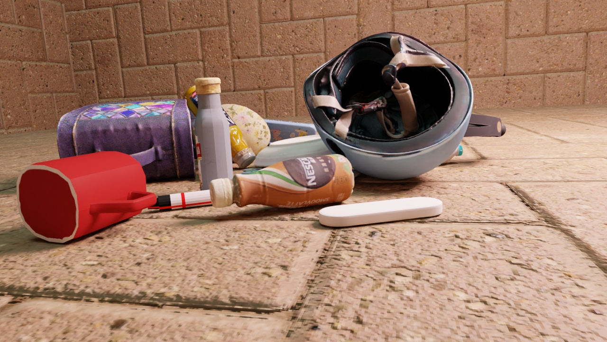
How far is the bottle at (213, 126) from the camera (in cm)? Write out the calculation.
Edges: (196, 78), (209, 188)
Physical size across the line of sight ≈ 15.3 cm
Size in pixels = √((209 − 196)² + (188 − 78)²) = 111 px
Focal length ≈ 440 px
Depth = focal length × physical size / size in pixels = 440 × 15.3 / 111 = 60.6 cm
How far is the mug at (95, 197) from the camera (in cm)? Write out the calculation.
Edges: (20, 213), (142, 169)
Physical size across the line of sight ≈ 14.0 cm
Size in pixels = √((142 − 20)² + (213 − 169)²) = 130 px
Depth = focal length × physical size / size in pixels = 440 × 14.0 / 130 = 47.4 cm
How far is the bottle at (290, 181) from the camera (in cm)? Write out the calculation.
Edges: (209, 193), (354, 176)
Physical size across the line of sight ≈ 17.1 cm
Size in pixels = √((354 − 209)² + (193 − 176)²) = 146 px
Depth = focal length × physical size / size in pixels = 440 × 17.1 / 146 = 51.5 cm
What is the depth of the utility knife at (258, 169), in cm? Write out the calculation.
Edges: (243, 170), (360, 173)
Physical size across the line of sight ≈ 18.8 cm
Size in pixels = √((360 − 243)² + (173 − 170)²) = 117 px
Depth = focal length × physical size / size in pixels = 440 × 18.8 / 117 = 70.7 cm
